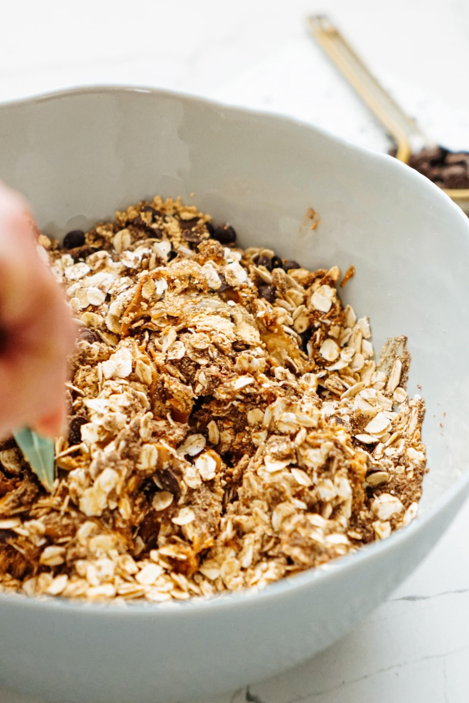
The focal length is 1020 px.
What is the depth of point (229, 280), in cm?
58.7
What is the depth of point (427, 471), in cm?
51.6
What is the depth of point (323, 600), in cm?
44.4
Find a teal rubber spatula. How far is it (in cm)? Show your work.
Location: (38, 455)
Edges: (23, 427), (51, 489)
Span in pixels = sqrt((51 - 23)**2 + (489 - 427)**2) = 68 px
True span ~ 3.2 cm
Depth = focal length * true span / span in pixels = 1020 * 3.2 / 68 = 48.0 cm
